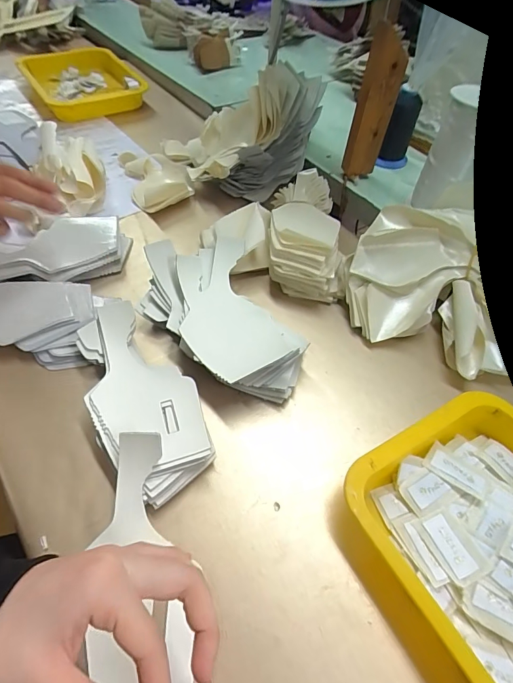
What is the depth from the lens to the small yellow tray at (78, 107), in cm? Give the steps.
Edges: (33, 94), (143, 78)
Actual span parallel to the image plane ≈ 22.5 cm
Span in pixels = sqrt((143 - 33)^2 + (94 - 78)^2) = 111 px
Focal length ≈ 400 px
Distance from the camera = focal length * actual span / span in pixels = 400 * 22.5 / 111 = 81.1 cm
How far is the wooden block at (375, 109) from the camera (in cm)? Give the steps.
Edges: (396, 25), (356, 177)
Actual span parallel to the image plane ≈ 21.6 cm
Span in pixels = sqrt((396 - 356)^2 + (177 - 25)^2) = 157 px
Distance from the camera = focal length * actual span / span in pixels = 400 * 21.6 / 157 = 55.0 cm
